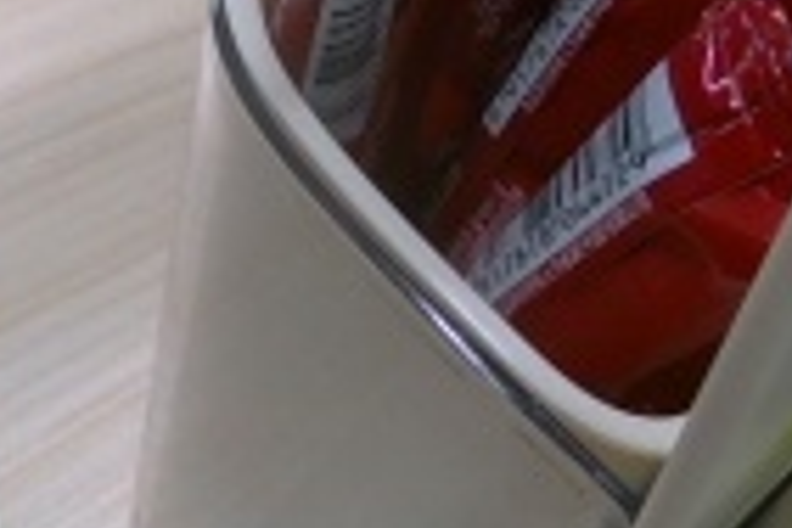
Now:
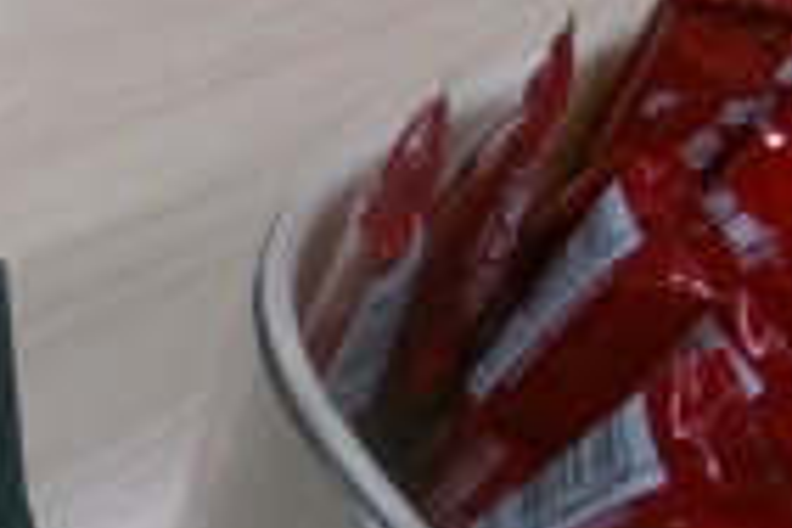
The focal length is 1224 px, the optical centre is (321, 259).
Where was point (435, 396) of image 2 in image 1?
[448, 142]
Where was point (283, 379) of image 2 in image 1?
[243, 67]
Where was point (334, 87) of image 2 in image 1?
out of view
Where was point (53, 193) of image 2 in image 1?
[64, 17]
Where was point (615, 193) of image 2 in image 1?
out of view
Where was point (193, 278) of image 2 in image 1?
hidden
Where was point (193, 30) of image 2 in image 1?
out of view
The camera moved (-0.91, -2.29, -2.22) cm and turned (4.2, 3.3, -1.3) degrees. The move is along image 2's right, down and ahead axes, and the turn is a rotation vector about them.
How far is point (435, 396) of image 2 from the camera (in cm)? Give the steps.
Same point in image 1: (448, 142)
Lens distortion: small
Corrected for the turn = (448, 142) rotated by (-4.2, -3.3, 1.3) degrees = (378, 234)
Disparity in y = 234 - 396 = -162 px
Pixels from centre = 234 - 259 = -25 px
Depth = (focal length × move down - pixels from centre × move ahead) / disparity = (1224 × (-2.29) - (-25) × (-2.22)) / (-162) = (-2802.96 - 55.5) / (-162) = -2858.46 / (-162) = 17.6 cm
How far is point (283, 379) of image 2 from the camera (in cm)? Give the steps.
Same point in image 1: (243, 67)
Lens distortion: small
Corrected for the turn = (243, 67) rotated by (-4.2, -3.3, 1.3) degrees = (176, 155)
Disparity in y = 155 - 379 = -224 px
Pixels from centre = 155 - 259 = -104 px
Depth = (focal length × move down - pixels from centre × move ahead) / disparity = (1224 × (-2.29) - (-104) × (-2.22)) / (-224) = (-2802.96 - 230.88) / (-224) = -3033.84 / (-224) = 13.5 cm
